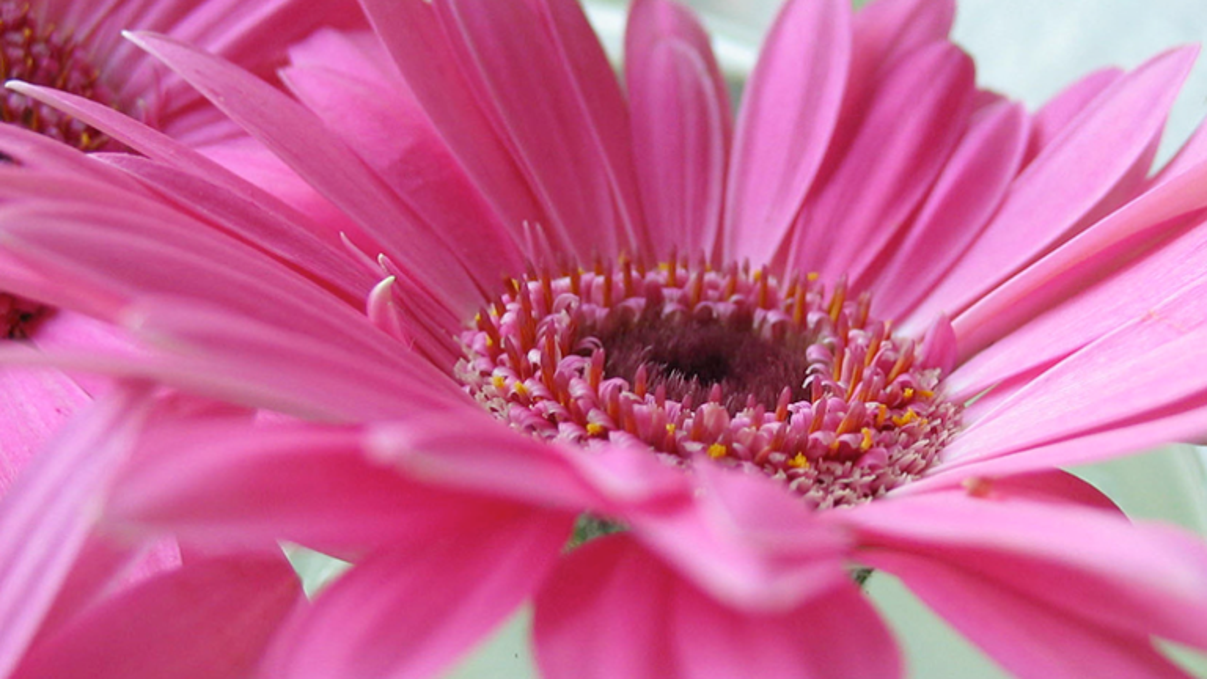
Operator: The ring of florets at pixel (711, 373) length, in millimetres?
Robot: Estimated 37 mm.
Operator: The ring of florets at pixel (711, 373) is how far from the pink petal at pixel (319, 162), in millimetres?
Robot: About 35 mm apart.
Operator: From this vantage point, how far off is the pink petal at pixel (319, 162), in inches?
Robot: Close to 4.7 in.
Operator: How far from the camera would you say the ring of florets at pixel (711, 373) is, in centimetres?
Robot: Depth: 13.4 cm.
